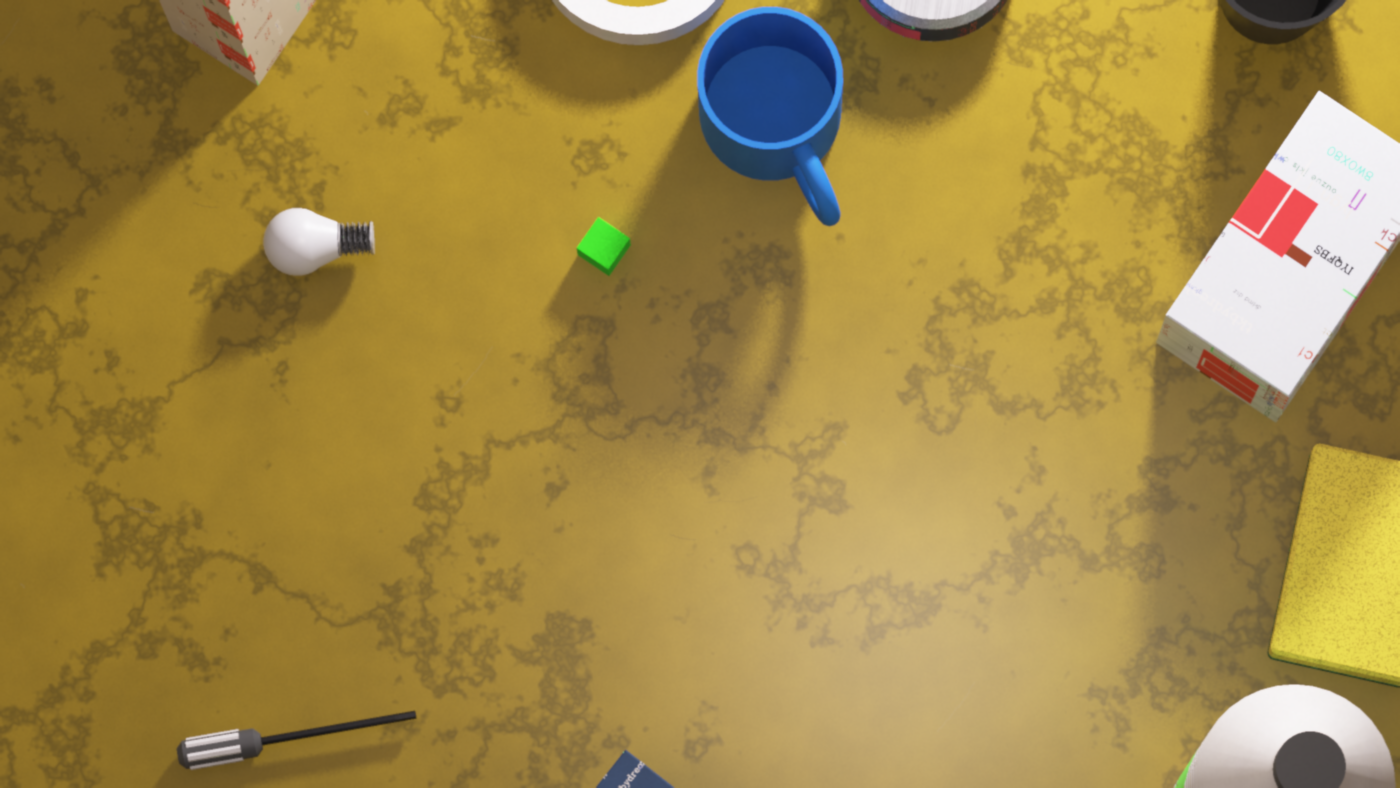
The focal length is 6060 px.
the screwdriver located at <253, 741> distance from viewpoint - 2.89 metres
the bulb located at <312, 241> / the screwdriver located at <253, 741> distance - 0.24 metres
3D distance between the spot at <692, 553> and the mug located at <773, 100> - 0.23 metres
